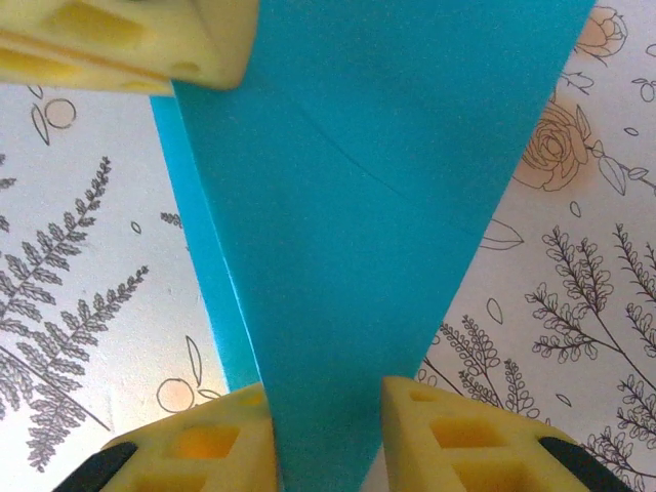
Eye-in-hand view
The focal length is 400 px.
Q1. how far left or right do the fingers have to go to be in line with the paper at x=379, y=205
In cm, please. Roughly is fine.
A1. Right 1 cm

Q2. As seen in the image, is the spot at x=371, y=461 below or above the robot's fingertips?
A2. Below

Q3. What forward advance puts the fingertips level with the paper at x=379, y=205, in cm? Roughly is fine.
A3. Approximately 2 cm

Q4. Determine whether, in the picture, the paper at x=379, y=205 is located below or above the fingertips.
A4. Above

